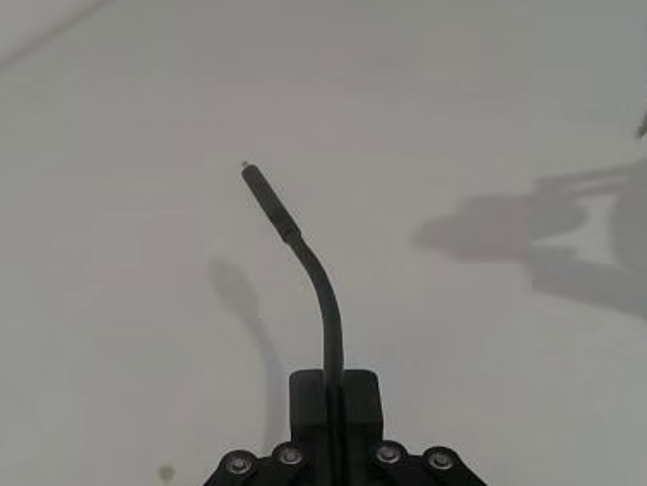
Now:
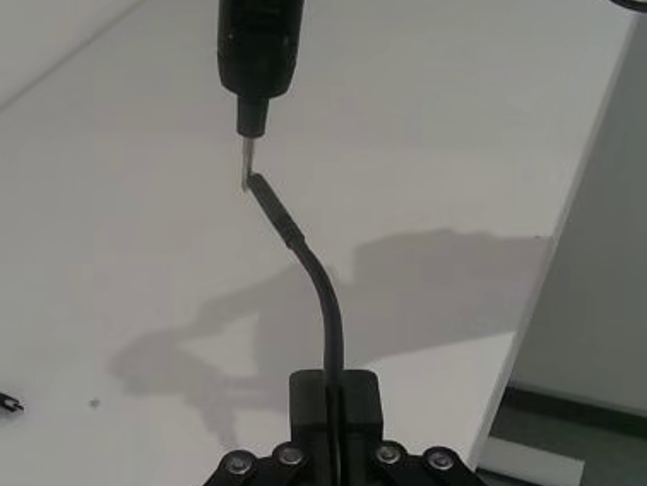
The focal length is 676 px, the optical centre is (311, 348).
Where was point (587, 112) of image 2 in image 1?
out of view
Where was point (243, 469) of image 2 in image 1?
on the gripper
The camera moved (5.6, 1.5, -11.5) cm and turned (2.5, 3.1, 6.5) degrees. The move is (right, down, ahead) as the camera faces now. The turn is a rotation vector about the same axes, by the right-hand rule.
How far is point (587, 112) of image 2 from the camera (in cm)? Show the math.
Match in image 1: out of view, so can't triangulate
Estimated depth ~ 41.6 cm
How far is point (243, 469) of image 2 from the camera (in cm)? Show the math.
Match in image 1: it moves with the camera, so can't triangulate
Estimated depth ~ 14.6 cm
